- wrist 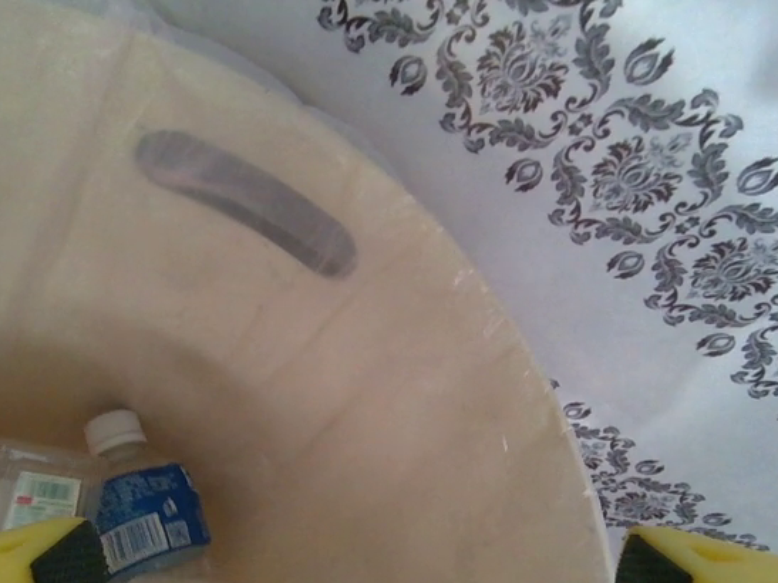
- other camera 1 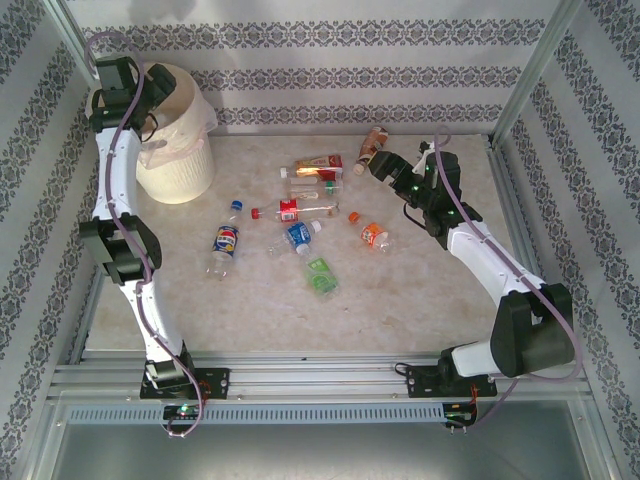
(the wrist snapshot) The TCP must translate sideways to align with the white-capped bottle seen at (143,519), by 105 mm left.
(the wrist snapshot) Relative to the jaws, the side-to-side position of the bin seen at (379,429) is 8 mm right.
